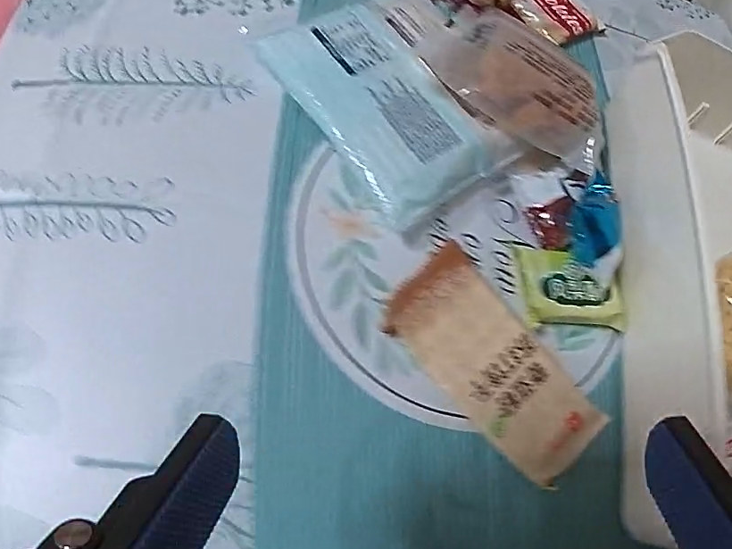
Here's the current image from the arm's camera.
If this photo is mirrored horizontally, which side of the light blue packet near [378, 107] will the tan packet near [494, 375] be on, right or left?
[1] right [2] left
2
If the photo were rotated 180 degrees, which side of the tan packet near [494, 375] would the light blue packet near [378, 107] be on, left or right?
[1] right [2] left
1
